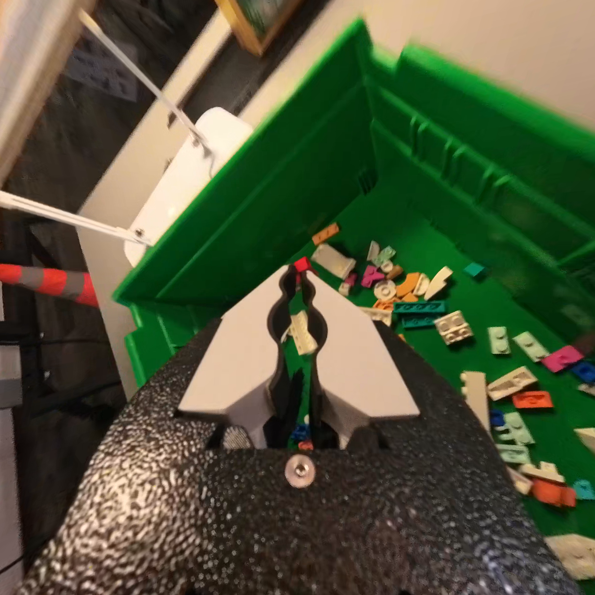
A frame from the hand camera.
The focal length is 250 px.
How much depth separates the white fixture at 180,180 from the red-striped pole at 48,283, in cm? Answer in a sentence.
That's about 65.2 centimetres.

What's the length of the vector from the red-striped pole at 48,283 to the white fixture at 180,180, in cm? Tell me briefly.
Roughly 105.0 centimetres in a straight line.

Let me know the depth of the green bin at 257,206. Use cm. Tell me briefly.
About 17.1 centimetres.

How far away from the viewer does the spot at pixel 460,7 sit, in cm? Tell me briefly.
Around 20.2 centimetres.

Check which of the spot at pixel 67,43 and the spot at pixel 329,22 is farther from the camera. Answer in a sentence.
The spot at pixel 329,22, it's more distant.

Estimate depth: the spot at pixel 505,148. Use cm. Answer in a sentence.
I'd say 9.6 centimetres.

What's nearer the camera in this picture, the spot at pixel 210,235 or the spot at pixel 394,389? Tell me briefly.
The spot at pixel 394,389, it seems.

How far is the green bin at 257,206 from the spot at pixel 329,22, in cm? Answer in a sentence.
They're about 24.8 centimetres apart.

